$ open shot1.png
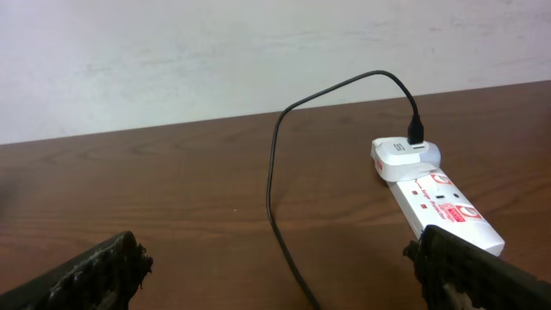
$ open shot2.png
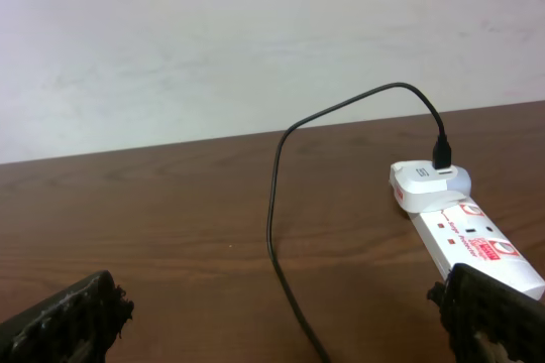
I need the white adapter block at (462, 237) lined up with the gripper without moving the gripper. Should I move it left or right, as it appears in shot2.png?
Left.
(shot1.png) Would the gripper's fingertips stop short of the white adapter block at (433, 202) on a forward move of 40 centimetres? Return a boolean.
False
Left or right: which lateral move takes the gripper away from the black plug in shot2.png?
Left.
